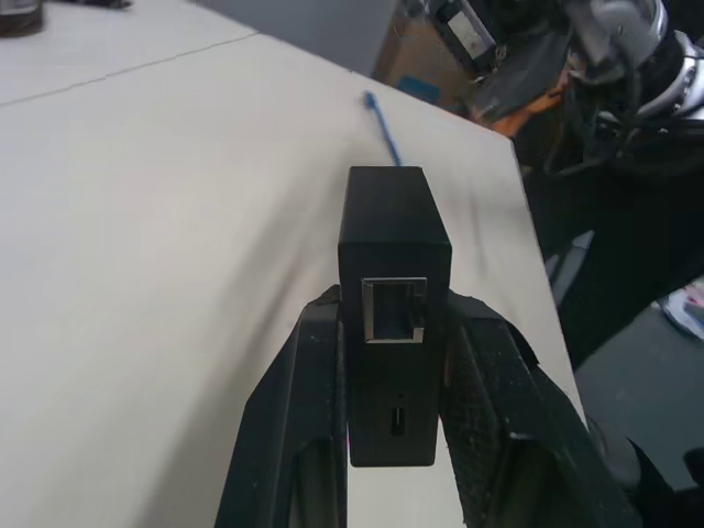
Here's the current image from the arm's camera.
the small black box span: 3 in.
